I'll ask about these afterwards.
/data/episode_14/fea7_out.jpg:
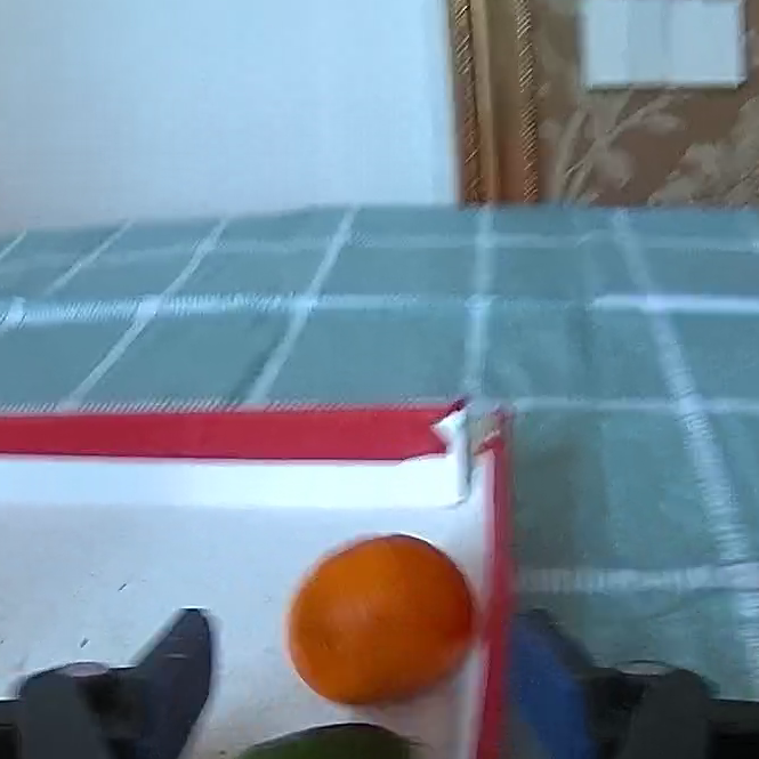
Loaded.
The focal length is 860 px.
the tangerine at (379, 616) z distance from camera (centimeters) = 18.5
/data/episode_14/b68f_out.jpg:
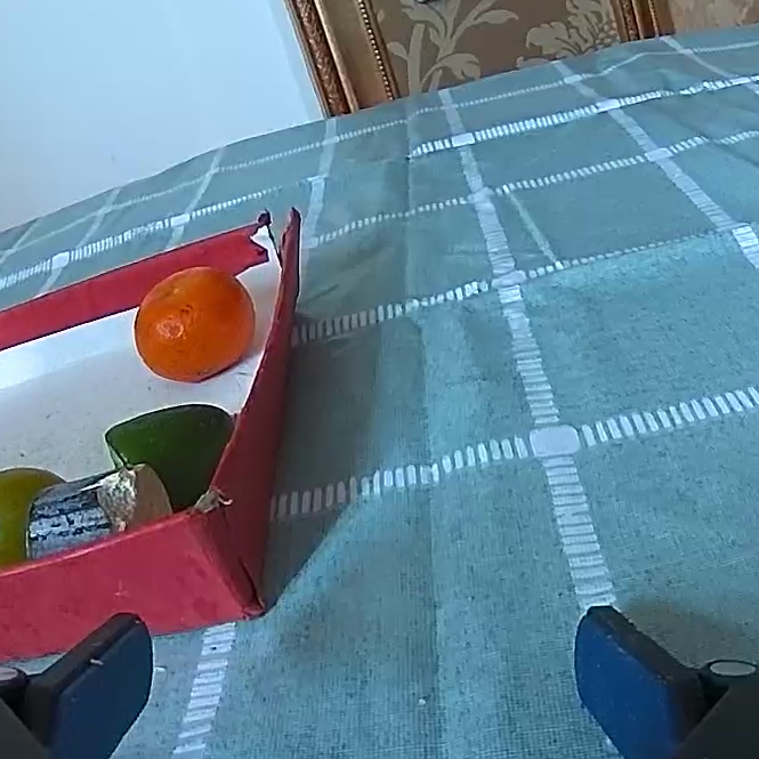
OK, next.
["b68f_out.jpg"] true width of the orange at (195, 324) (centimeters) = 4.8
